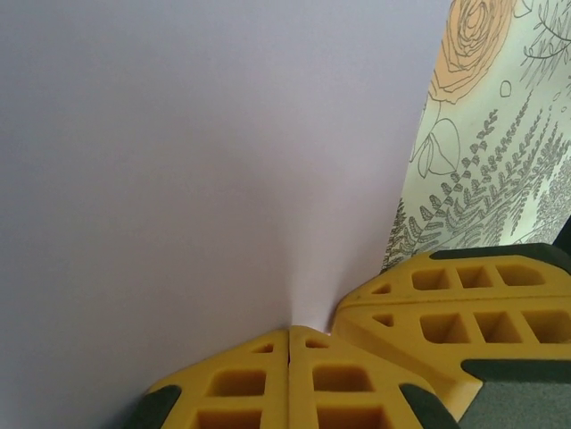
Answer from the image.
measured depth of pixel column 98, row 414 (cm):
6.5
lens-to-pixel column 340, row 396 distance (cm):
6.0
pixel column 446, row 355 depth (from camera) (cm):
7.8
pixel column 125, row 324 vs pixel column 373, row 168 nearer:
pixel column 125, row 324
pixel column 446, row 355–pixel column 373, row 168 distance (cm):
4.6
